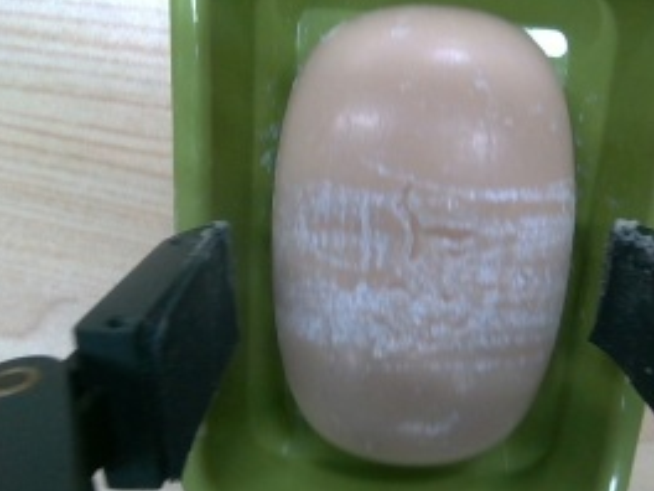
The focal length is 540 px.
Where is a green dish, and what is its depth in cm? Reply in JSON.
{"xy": [216, 95], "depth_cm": 9.6}
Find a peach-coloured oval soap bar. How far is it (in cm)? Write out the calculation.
Pixel: (422, 236)
Edges: (423, 6), (423, 464)
Size in pixels = 464 - 6 = 458 px
Physical size ~ 7.4 cm
Distance = focal length * physical size / size in pixels = 540 * 7.4 / 458 = 8.7 cm
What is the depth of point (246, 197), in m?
0.098
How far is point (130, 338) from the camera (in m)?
0.061
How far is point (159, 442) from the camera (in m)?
0.065
